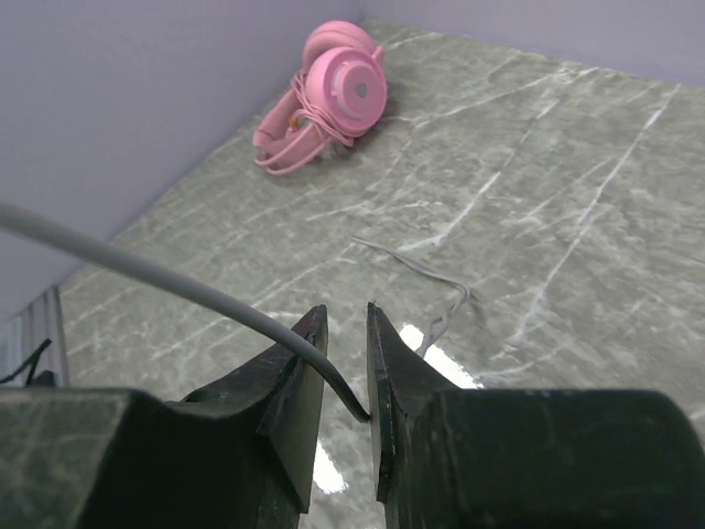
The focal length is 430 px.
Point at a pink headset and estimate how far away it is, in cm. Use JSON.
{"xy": [336, 98], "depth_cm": 51.5}
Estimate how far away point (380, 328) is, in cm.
12.2
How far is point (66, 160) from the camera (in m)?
0.638
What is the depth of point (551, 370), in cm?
31.6
